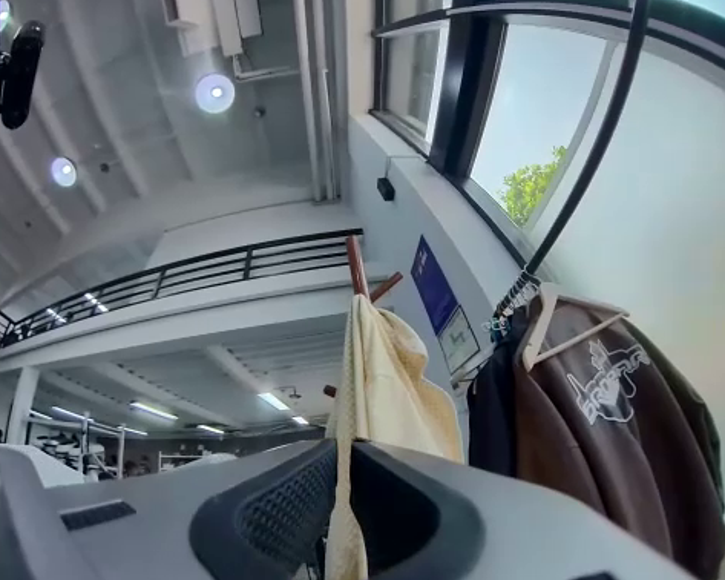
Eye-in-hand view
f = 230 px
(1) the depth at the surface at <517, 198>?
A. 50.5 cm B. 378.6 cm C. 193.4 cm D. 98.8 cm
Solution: D.
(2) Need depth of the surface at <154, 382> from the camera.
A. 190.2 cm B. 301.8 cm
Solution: B.
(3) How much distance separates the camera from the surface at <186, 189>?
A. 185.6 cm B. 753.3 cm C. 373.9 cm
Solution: C.
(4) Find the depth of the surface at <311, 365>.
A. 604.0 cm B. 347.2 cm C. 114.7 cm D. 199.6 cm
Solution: B.
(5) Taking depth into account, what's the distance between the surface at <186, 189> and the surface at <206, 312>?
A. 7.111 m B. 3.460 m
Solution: B.
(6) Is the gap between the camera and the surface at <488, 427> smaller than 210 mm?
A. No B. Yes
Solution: A.
